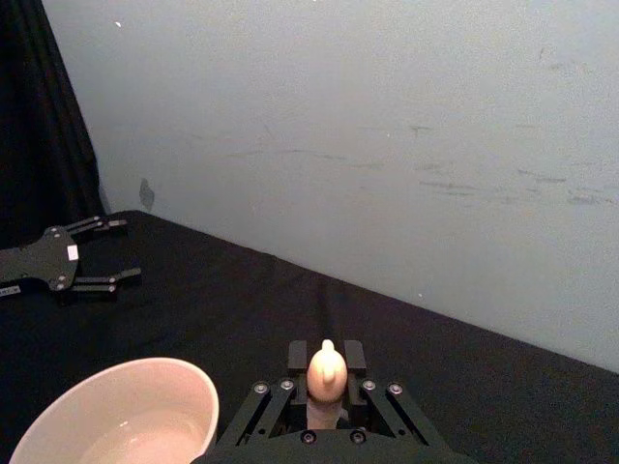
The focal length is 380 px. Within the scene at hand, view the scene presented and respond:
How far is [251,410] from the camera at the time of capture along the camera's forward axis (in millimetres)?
122

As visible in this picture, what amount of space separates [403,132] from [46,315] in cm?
51.5

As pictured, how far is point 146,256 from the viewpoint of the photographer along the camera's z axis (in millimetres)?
656

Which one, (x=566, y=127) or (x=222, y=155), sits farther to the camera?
(x=222, y=155)

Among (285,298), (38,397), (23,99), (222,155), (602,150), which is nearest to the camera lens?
(602,150)

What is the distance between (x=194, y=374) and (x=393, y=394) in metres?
0.21

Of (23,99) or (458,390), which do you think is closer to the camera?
(458,390)

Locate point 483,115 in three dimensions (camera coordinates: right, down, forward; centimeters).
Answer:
(16.8, -11.2, 36.1)

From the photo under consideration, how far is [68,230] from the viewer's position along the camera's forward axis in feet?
1.29

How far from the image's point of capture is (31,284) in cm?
34.4

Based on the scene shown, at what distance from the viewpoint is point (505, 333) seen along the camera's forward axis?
16.82 inches

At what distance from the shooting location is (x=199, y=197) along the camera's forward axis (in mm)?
706

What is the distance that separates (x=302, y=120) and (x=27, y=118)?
72.6 cm

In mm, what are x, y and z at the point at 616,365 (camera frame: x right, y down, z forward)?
(301, 130, 368)

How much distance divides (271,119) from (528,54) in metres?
0.32

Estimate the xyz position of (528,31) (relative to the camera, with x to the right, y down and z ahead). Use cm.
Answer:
(18.5, -16.8, 31.6)

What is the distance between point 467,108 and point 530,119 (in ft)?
0.18

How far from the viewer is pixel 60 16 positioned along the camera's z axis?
775 mm

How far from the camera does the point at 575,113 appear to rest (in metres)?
0.32

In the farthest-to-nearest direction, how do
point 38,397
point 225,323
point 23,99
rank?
point 23,99 → point 225,323 → point 38,397

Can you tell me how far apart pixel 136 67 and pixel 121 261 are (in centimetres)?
34.8

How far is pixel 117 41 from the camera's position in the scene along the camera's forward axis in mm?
683

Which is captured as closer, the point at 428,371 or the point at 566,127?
the point at 566,127
